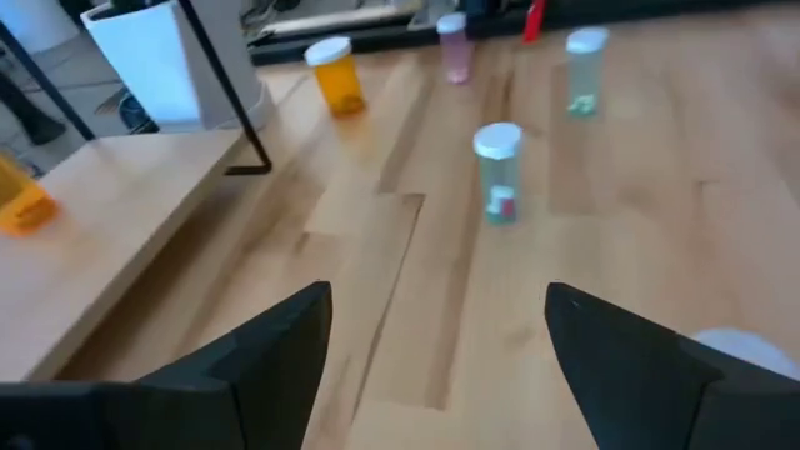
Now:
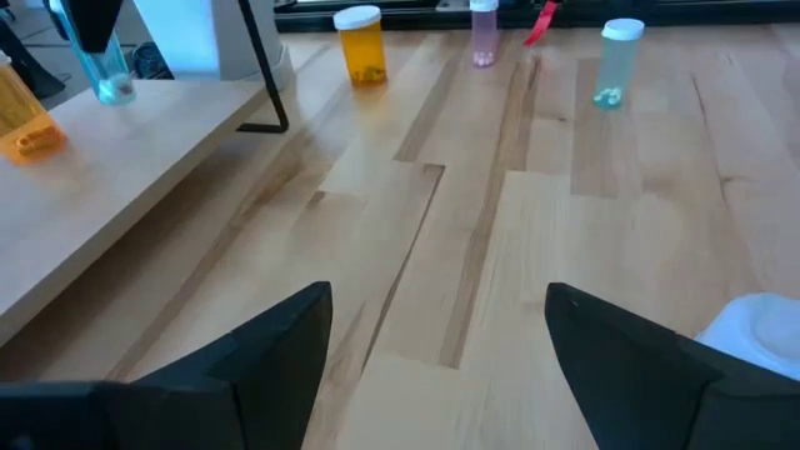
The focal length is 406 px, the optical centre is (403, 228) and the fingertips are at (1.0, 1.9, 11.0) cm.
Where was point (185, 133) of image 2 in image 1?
[172, 188]
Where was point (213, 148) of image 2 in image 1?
[202, 197]
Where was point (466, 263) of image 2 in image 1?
[448, 298]
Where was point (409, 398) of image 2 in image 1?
[399, 445]
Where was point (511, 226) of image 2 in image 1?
[492, 255]
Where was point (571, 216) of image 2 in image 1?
[550, 238]
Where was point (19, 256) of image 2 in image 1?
[20, 333]
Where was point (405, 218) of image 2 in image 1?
[387, 255]
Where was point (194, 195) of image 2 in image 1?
[187, 246]
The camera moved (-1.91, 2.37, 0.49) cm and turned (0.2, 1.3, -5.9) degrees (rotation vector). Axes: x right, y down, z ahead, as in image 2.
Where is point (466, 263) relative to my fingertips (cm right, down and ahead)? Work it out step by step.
In image 1: (448, 298)
Lens distortion: small
Corrected for the turn = (448, 298) rotated by (-0.2, -1.3, 5.9) degrees = (431, 303)
Shift in y = 303 - 263 = 40 px
Pixels from centre = 303 - 228 = 75 px
Depth = (focal length · move down - pixels from centre · move ahead) / shift = (406 · 2.37 - 75 · 0.49) / 40 = (962.22 - 36.75) / 40 = 925.47 / 40 = 23.1 cm
Right of the camera = (x - centre x) · depth / focal length = (466 - 403) · 23.1 / 406 = 3.6 cm
Down from the camera = (y - centre y) · depth / focal length = (263 - 228) · 23.1 / 406 = 2.0 cm
From the fingertips = (right, down, depth) - fingertips = (3.6, 2.0, 23.1) - (1.0, 1.9, 11.0) = (2.6, 0.1, 12.1) cm
If I closed now, would that point be between the fingertips? no
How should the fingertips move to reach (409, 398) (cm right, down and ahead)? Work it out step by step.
In image 1: (399, 445)
Lens distortion: small
Corrected for the turn = (399, 445) rotated by (-0.2, -1.3, 5.9) degrees = (367, 445)
Shift in y = 445 - 398 = 47 px
Pixels from centre = 445 - 228 = 217 px
Depth = (focal length · move down - pixels from centre · move ahead) / shift = (406 · 2.37 - 217 · 0.49) / 47 = (962.22 - 106.33) / 47 = 855.89 / 47 = 18.2 cm
Right of the camera = (x - centre x) · depth / focal length = (409 - 403) · 18.2 / 406 = 0.3 cm
Down from the camera = (y - centre y) · depth / focal length = (398 - 228) · 18.2 / 406 = 7.6 cm
From the fingertips = (right, down, depth) - fingertips = (0.3, 7.6, 18.2) - (1.0, 1.9, 11.0) = (-0.7, 5.7, 7.2) cm
If I closed now, would that point be between the fingertips? no
